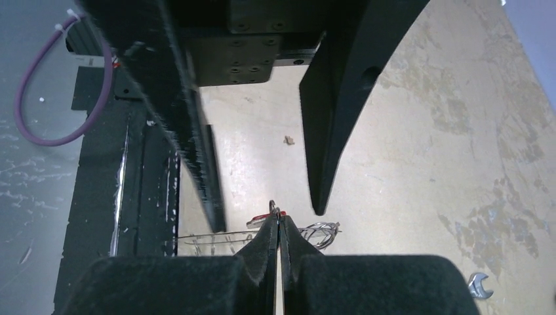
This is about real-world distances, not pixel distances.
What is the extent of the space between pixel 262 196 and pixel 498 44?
62.1 centimetres

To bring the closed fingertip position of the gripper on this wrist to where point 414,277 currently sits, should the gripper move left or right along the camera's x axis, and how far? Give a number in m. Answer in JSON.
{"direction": "right", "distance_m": 0.017}

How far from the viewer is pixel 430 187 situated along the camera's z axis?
0.432 metres

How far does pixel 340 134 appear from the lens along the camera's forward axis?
122mm

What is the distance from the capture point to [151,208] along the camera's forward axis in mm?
331

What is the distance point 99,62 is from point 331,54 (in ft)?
1.274

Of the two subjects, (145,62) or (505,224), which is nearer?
(145,62)

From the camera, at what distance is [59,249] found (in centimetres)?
29.3

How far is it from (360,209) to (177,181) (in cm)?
24.4

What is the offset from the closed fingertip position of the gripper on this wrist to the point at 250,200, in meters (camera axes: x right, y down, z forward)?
(-0.040, 0.024, 0.215)

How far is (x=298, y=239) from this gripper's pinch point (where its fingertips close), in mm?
44

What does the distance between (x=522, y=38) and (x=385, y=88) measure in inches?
16.87

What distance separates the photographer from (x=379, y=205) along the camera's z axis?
1.318 ft

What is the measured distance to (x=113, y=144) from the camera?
345 millimetres

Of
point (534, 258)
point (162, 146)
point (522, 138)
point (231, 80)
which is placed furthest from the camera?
point (522, 138)

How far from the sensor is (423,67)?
1.721 ft

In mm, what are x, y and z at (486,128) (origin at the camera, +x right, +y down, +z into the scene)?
(364, -59, 505)

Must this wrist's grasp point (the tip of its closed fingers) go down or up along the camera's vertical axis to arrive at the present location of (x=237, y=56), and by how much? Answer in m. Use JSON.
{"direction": "up", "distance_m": 0.075}

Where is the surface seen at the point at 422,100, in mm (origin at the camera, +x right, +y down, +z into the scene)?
(243, -106, 493)

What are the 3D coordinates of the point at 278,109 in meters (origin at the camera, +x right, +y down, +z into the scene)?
(-0.007, -0.076, 0.422)

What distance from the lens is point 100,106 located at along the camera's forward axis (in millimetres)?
297

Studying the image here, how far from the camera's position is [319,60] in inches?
4.95

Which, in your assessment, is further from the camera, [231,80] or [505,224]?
[505,224]

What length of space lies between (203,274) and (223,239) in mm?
322

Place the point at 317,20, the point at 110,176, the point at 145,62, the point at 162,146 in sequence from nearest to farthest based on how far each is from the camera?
1. the point at 145,62
2. the point at 317,20
3. the point at 110,176
4. the point at 162,146

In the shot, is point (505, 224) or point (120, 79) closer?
point (120, 79)

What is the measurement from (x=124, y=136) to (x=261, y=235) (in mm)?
314
